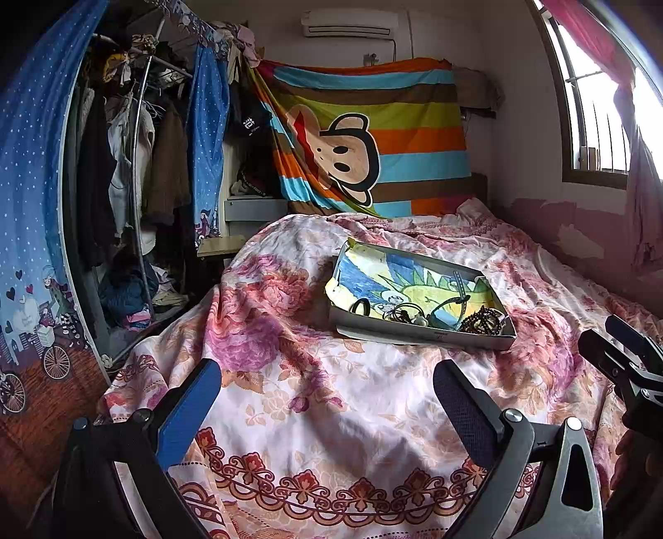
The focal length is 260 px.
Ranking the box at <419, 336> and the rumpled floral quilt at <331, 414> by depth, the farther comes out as the box.
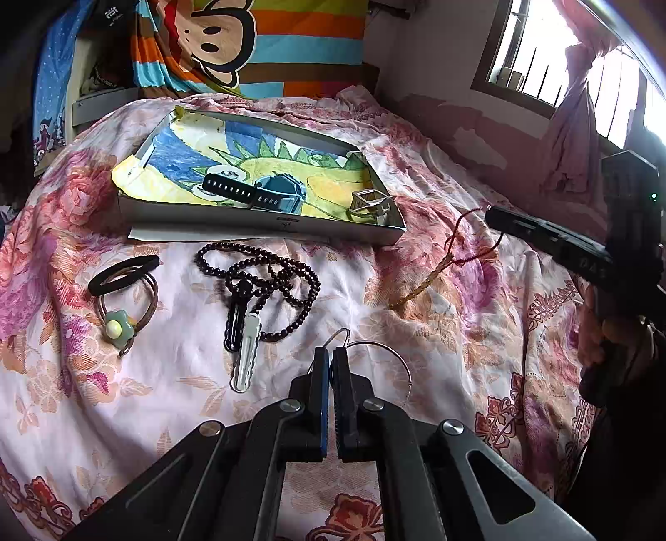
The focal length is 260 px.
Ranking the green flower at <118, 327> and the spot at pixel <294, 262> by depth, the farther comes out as the spot at pixel <294, 262>.
